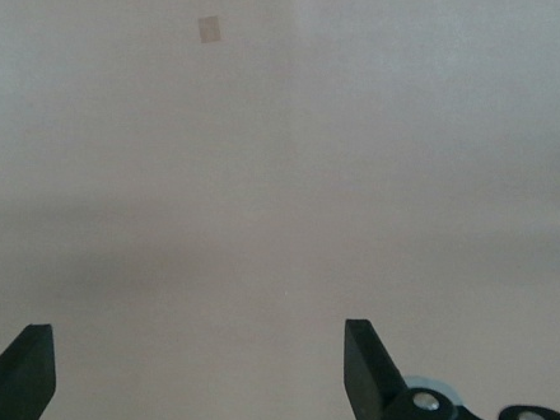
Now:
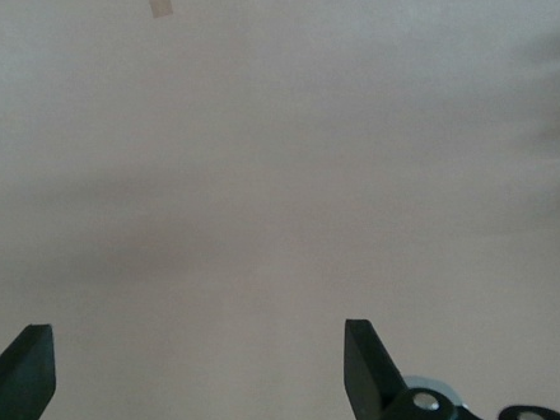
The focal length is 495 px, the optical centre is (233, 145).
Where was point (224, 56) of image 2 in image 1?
[266, 86]
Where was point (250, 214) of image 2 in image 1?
[276, 244]
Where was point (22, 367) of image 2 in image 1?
on the gripper
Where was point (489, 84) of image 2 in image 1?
[520, 137]
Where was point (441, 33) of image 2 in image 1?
[477, 84]
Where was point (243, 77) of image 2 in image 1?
[283, 108]
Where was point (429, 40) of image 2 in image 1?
[466, 89]
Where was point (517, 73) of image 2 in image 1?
[547, 128]
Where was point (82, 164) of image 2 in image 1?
[114, 180]
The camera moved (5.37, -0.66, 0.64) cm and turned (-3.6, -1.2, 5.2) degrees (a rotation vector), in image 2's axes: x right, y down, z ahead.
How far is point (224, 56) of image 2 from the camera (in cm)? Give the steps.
In image 1: (266, 86)
Lens distortion: small
Without the rotation = (266, 86) rotated by (3.6, 1.2, -5.2) degrees = (270, 51)
Parallax in x = 270 - 224 = 46 px
Pixels from centre = 270 - 233 = 37 px
Depth = (focal length · move right - pixels from centre · move ahead) / parallax = (495 · 5.37 - 37 · 0.64) / 46 = (2658.15 - 23.68) / 46 = 2634.47 / 46 = 57.3 cm
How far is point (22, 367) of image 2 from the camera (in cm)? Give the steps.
In image 1: it moves with the camera, so can't triangulate
Depth by eye ≈ 12.7 cm
